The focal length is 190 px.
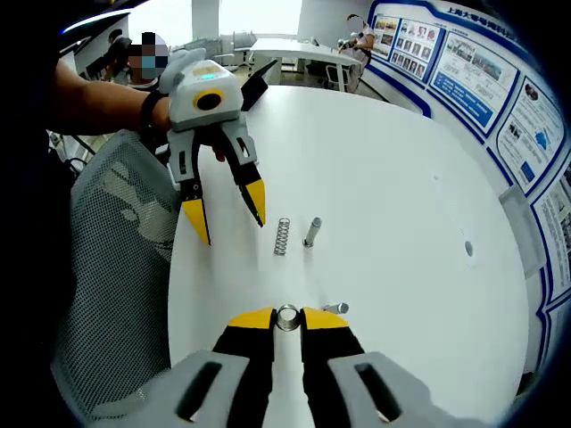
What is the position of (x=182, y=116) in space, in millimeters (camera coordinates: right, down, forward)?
(-100, -98, 137)

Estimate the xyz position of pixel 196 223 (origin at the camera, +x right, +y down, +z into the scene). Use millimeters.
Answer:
(-89, 2, 167)

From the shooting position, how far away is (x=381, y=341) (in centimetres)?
19.5

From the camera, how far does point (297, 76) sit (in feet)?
8.680

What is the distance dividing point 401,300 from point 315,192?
0.734ft

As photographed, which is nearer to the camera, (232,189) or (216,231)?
(216,231)

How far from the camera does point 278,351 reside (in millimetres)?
185

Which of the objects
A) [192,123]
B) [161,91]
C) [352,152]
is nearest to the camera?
[161,91]

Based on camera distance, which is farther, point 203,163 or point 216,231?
point 203,163

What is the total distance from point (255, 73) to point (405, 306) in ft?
1.882

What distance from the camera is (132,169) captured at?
201 mm

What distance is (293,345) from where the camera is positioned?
19.1 cm

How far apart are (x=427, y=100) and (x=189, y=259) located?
2978mm

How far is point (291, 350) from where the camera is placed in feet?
0.612

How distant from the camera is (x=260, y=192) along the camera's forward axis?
194 mm

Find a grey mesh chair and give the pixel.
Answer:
[108, 268]

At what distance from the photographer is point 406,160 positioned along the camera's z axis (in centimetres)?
40.4

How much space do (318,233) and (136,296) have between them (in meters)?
0.278
